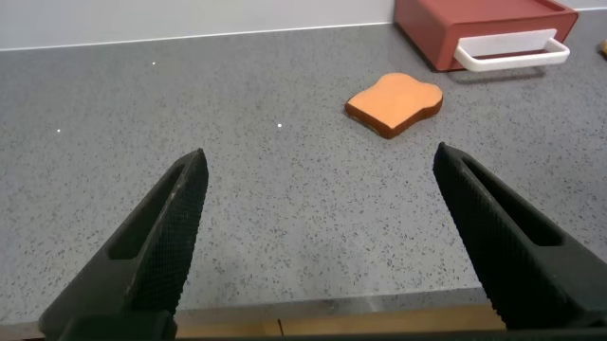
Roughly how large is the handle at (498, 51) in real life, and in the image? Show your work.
Physical size ~ 15.5 cm
Edges: (453, 56), (564, 45)
Apparent size = sqrt((564 - 453)**2 + (56 - 45)**2) = 112 px
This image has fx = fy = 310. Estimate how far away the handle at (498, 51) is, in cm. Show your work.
Depth = focal length * physical size / apparent size = 310 * 15.5 / 112 = 42.9 cm
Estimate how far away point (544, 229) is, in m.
0.077
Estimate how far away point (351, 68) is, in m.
0.513
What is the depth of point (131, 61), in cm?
57.4
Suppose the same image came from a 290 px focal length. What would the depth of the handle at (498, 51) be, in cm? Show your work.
Depth = focal length * physical size / apparent size = 290 * 15.5 / 112 = 40.1 cm
